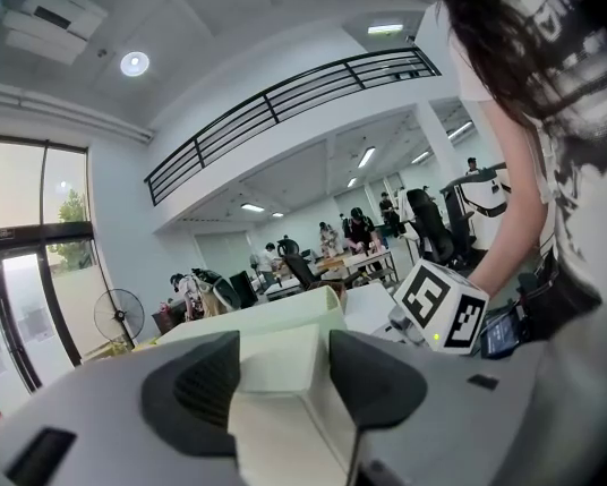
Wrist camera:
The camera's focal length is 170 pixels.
The point at column 156, row 266 is less than 1.4 m from camera, true? Answer yes or no.
Answer:
no
Is the separation between the point at column 151, row 158 and the camera under 6 m? Answer yes or no.
Answer:
yes
If I'm looking through this camera, how far away is the point at column 370, row 248? A rough figure will do.
Answer:
2.6 m
Identify the one closer to the camera: the point at column 143, row 124 or the point at column 429, row 244.
Answer:
the point at column 429, row 244
Roughly how far is the point at column 429, row 244 from the point at column 289, row 143 in the actual scene? A rough figure will do.
Answer:
2.2 m
the depth at the point at column 289, row 143? A rough figure will do.
Answer:
2.3 m
How far does the camera sit from the point at column 262, row 134? A rough figure will do.
Answer:
2.3 m
